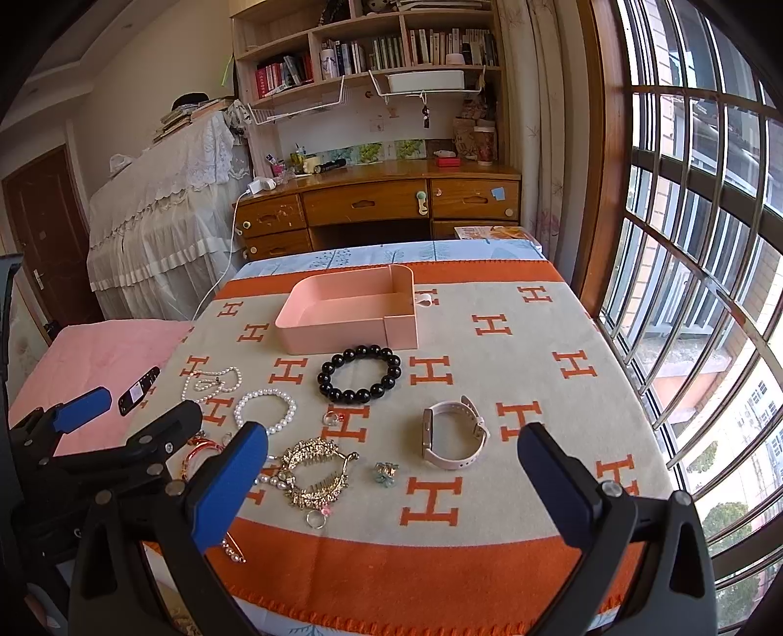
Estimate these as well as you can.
Q1. With equal real widths, which would appear narrower in the image: the black phone or the watch?
1. the watch
2. the black phone
A1. 2. the black phone

Q2. If a robot sorting these two by position mixed up its rule and ordered them right-to-left instead of left-to-right, which comes first, the black phone or the watch?
1. the watch
2. the black phone
A2. 1. the watch

Q3. A time-of-flight sensor at the camera times light round trips. Which gives the longer round trip: the black phone or the watch?
1. the black phone
2. the watch
A3. 1. the black phone

Q4. Is the black phone closer to the image's right edge than to its left edge?
1. yes
2. no
A4. 2. no

